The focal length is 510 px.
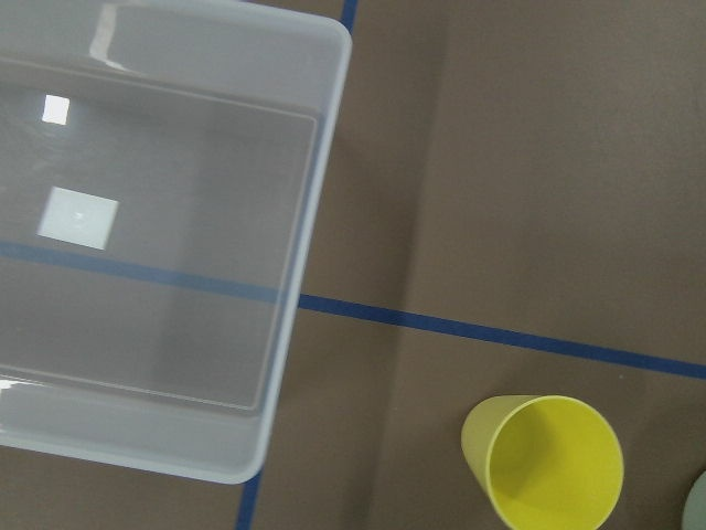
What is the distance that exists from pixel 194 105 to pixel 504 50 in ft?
0.761

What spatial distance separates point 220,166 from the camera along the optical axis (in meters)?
0.360

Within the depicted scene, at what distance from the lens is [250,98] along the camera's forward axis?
36.5cm

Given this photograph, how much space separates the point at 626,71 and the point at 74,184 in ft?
1.351

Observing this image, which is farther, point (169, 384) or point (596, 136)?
point (596, 136)

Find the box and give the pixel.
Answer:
(295, 276)

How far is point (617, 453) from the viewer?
0.290 m

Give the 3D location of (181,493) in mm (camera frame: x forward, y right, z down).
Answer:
(334, -112, 147)

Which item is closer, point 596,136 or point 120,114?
point 120,114

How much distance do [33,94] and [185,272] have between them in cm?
16.4

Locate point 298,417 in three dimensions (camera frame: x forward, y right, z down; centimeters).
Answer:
(34.5, -3.7, 10.1)

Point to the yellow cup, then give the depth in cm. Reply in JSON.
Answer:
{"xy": [545, 457], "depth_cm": 34.7}

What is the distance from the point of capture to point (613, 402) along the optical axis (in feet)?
1.190

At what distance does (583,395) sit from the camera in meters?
0.362

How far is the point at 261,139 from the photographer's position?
36.4cm

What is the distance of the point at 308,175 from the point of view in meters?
0.364

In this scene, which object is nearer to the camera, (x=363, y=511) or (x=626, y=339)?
(x=363, y=511)

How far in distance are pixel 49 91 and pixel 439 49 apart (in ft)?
0.918

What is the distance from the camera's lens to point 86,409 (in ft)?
1.028
